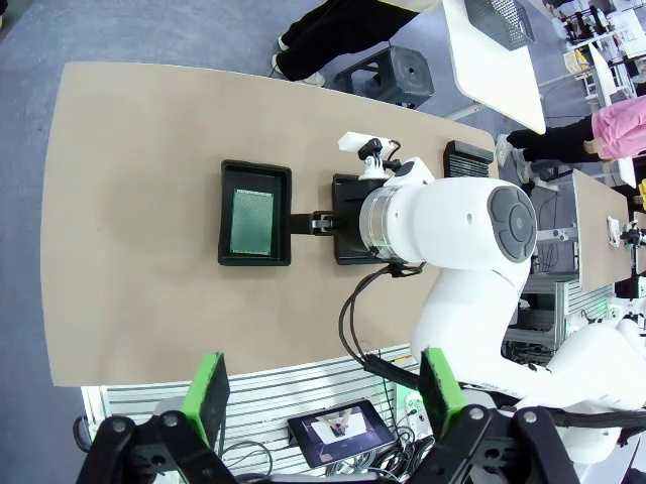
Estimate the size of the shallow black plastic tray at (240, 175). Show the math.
Actual size ≈ 19.0 cm
Opposite edges: (254, 266), (255, 164)
Size in the image = √((255 - 254)² + (266 - 164)²) = 102 px
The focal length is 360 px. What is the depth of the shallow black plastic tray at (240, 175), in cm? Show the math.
Depth = focal length · actual size / size in the image = 360 · 19.0 / 102 = 67.1 cm
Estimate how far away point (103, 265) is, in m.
0.544
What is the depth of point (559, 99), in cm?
340.5
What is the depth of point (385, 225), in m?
0.368
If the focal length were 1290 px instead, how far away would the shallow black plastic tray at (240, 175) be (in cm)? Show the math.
Depth = focal length · actual size / size in the image = 1290 · 19.0 / 102 = 240.3 cm
